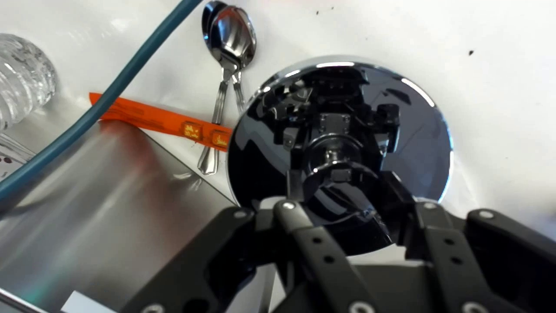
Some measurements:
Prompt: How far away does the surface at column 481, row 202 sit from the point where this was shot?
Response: In this image, the depth of the surface at column 481, row 202 is roughly 29.6cm.

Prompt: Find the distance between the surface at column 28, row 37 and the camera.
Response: Measured from the camera, the surface at column 28, row 37 is 26.7cm away.

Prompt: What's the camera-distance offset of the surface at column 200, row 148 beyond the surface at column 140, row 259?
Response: The distance from the camera to the surface at column 200, row 148 exceeds that to the surface at column 140, row 259 by 6.9cm.

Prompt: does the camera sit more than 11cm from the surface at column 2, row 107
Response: yep

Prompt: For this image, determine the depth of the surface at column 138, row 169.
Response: In this image, the depth of the surface at column 138, row 169 is roughly 27.9cm.

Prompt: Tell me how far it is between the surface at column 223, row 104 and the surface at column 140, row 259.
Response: The straight-line distance between the surface at column 223, row 104 and the surface at column 140, row 259 is 13.8cm.

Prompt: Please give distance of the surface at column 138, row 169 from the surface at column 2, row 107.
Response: Going straight from the surface at column 138, row 169 to the surface at column 2, row 107 covers 10.2cm.

